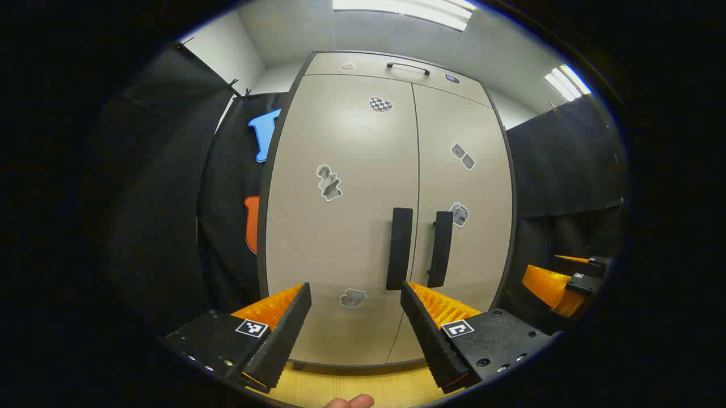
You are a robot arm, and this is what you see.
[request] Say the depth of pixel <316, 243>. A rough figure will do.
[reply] around 27 centimeters
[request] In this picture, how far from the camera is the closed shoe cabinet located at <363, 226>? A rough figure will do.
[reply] around 27 centimeters
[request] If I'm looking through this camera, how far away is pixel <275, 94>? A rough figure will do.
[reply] around 67 centimeters
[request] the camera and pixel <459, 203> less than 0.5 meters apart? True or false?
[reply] true
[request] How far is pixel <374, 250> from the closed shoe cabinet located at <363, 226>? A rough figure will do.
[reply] around 5 centimeters
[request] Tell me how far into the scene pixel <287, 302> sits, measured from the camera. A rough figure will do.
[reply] around 11 centimeters
